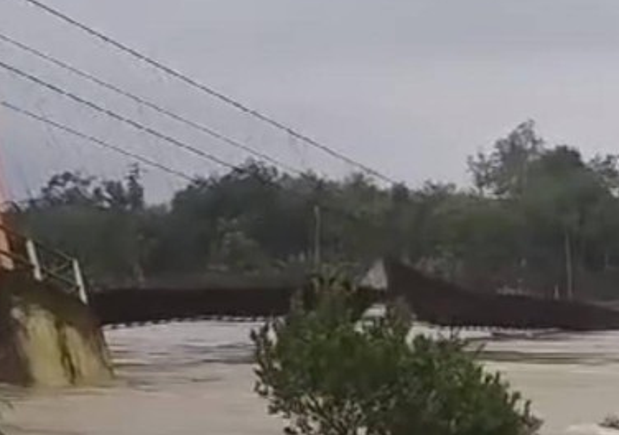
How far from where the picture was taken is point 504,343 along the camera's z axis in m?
50.3

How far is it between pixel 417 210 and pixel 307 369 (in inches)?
1961

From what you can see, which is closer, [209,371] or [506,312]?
[209,371]

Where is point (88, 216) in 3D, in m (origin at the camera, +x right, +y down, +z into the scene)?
(-5.49, -0.02, 51.89)

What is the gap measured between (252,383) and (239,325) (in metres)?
30.4

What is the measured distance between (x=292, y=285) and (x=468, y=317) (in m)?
9.35

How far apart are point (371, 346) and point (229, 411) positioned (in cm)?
615

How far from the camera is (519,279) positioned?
79.6 m

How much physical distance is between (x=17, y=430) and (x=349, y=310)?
384cm

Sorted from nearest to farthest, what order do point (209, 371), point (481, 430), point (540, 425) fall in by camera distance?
point (481, 430) < point (540, 425) < point (209, 371)

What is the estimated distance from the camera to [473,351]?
20517 millimetres

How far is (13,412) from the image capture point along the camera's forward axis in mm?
24689

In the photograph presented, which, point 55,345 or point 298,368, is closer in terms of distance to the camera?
point 298,368

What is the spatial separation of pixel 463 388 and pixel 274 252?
126 feet

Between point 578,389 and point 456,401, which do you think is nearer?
point 456,401

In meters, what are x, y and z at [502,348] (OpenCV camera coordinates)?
(4.32, 2.93, 46.89)

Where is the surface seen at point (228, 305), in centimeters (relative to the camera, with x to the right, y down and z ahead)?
(-191, 207, 4917)

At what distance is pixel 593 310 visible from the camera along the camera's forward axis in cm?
6284

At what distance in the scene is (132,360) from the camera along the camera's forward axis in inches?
1609

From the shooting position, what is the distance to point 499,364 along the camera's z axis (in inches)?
1494

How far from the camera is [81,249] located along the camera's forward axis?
5114 centimetres

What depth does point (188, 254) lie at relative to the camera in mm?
55379

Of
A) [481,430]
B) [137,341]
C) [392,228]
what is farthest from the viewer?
[392,228]
